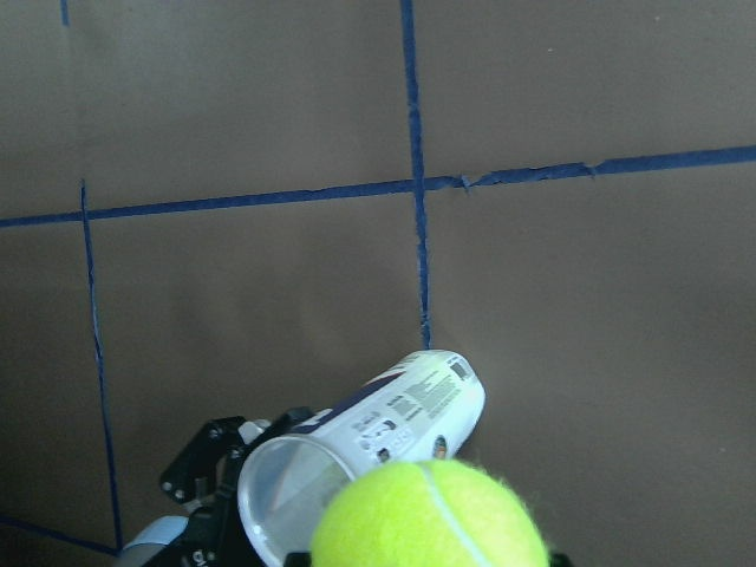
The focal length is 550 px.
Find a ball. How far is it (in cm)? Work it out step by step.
Position in the image: (431, 513)
Edges: (325, 513), (527, 513)
Apparent size = 527 - 325 = 202 px
True size ≈ 5.6 cm
Distance from the camera = focal length × true size / apparent size = 550 × 5.6 / 202 = 15.2 cm
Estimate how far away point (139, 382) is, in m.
0.60
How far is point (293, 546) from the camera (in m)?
0.28
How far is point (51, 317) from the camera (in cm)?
65.3
